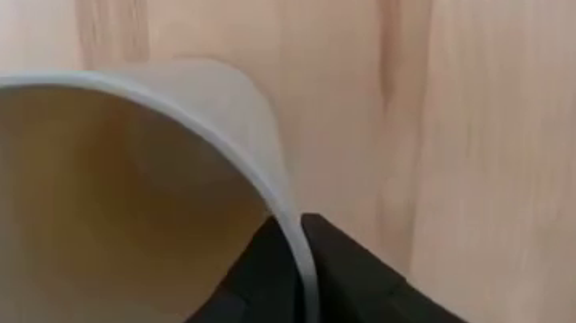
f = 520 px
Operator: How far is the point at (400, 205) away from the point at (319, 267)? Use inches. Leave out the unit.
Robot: 4.5
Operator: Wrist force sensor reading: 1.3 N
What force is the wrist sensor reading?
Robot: 1.3 N
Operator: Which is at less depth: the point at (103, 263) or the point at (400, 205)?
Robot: point at (103, 263)
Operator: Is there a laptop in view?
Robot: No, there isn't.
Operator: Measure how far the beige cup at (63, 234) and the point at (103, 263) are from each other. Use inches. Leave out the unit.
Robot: 0.5
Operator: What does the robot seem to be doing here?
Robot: Gripping a cup by its rim
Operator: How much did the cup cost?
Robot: The photo can't tell me what the cup cost.
